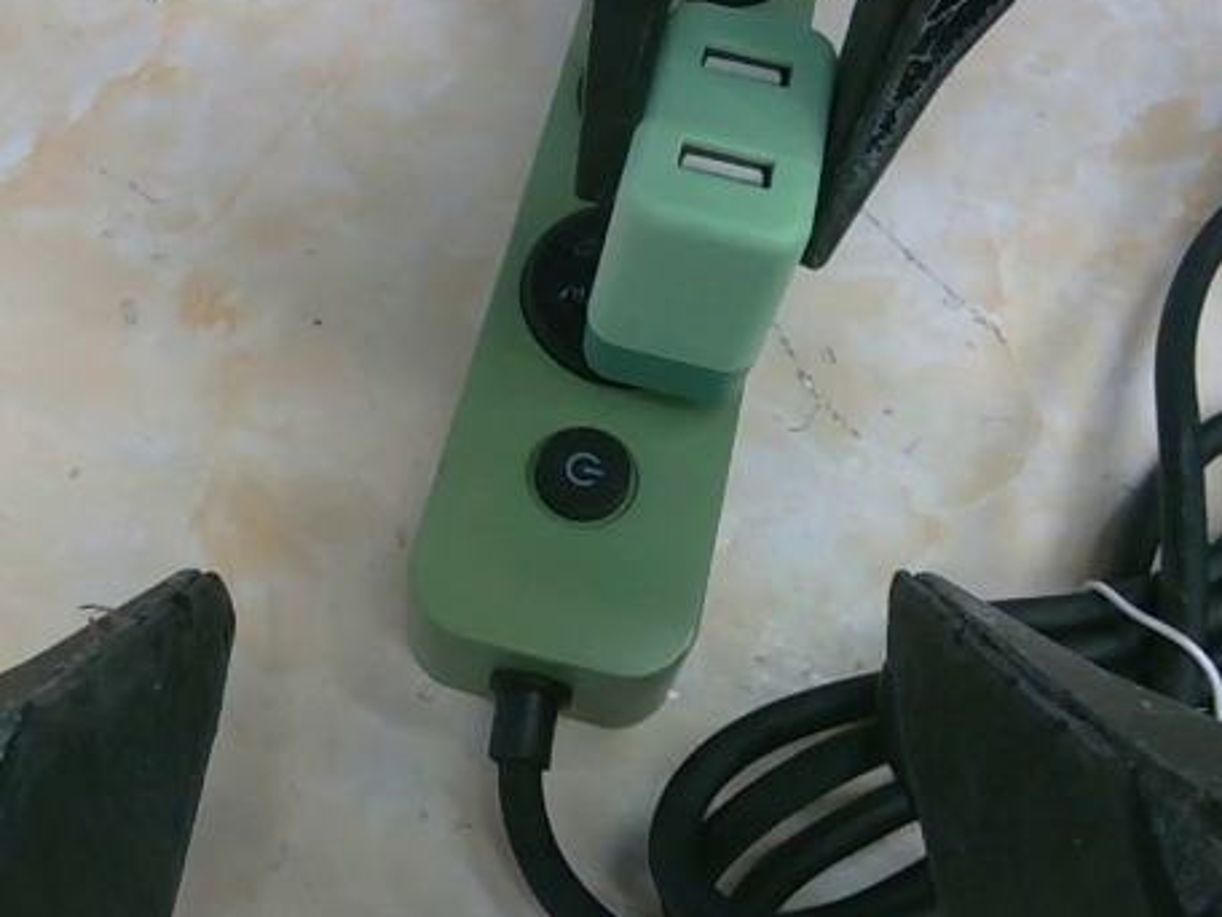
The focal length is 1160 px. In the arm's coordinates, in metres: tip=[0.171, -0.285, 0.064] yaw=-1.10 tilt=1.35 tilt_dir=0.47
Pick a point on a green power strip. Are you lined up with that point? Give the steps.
Green power strip: at (564, 548)
Going straight down, the gripper lands at: (552, 662)
Error right in the image ≈ 0.001 m
Error up in the image ≈ 0.018 m
Image right, in the arm's axes = (cos(yaw), sin(yaw)) = (cos(-1.10), sin(-1.10)) = (0.454, -0.891)
Image up, in the arm's axes = (-sin(yaw), cos(yaw)) = (0.891, 0.454)
Move = error right × image right + error up × image up = 0.001 × (0.454, -0.891) + 0.018 × (0.891, 0.454) = (0.016, 0.007) m
Goal = tip + move = (0.171, -0.285) + (0.016, 0.007) = (0.187, -0.278) m
Distance to move = √(0.016² + 0.007²) = 0.017 m
Lined up (within 0.02 m)? 0.017 < 0.02, so yes
